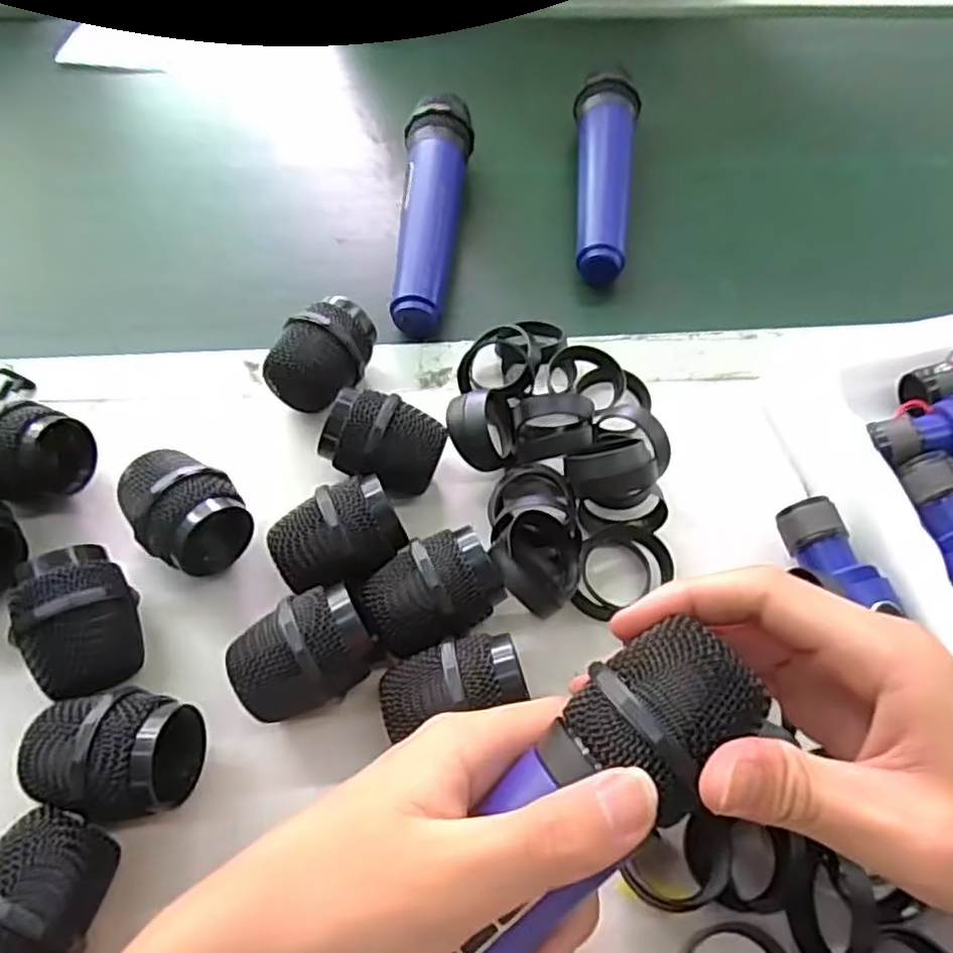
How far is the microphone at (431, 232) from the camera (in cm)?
46.4
